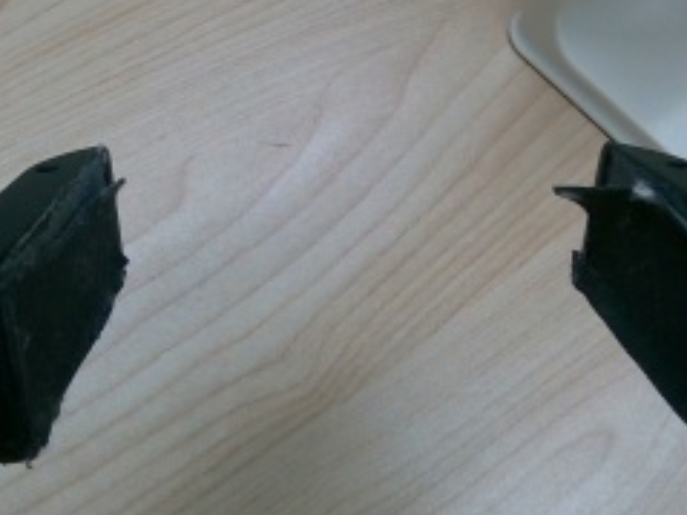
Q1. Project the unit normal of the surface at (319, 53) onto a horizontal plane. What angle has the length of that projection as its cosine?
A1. 90°

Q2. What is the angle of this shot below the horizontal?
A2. 66°

